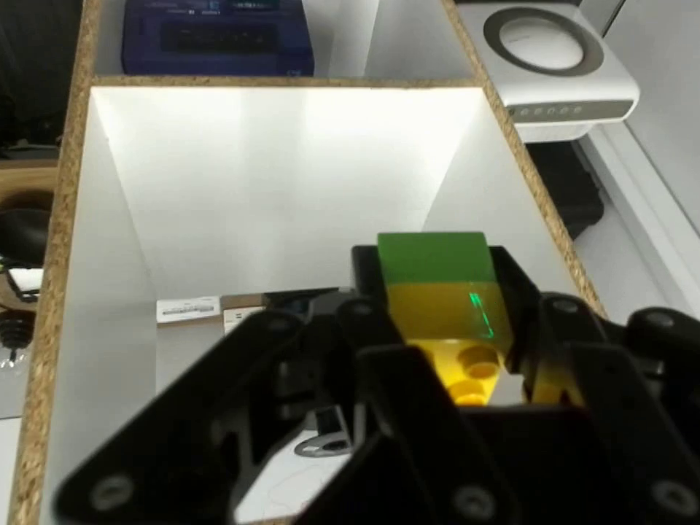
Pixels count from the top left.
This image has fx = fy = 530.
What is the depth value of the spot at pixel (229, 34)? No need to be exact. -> Somewhere near 21 inches.
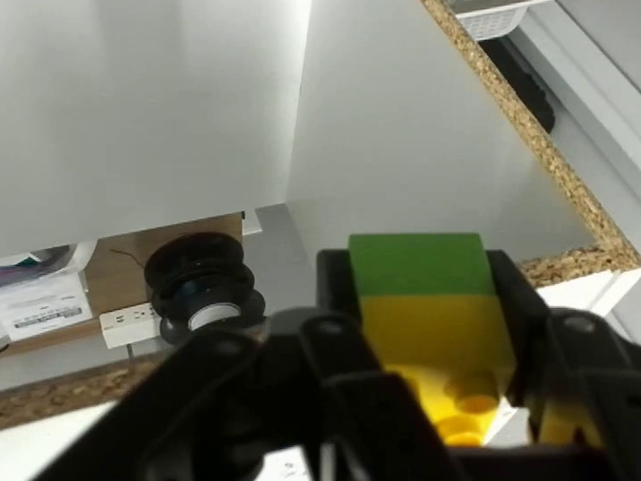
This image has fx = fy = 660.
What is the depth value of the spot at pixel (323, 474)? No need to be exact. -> Somewhere near 4 inches.
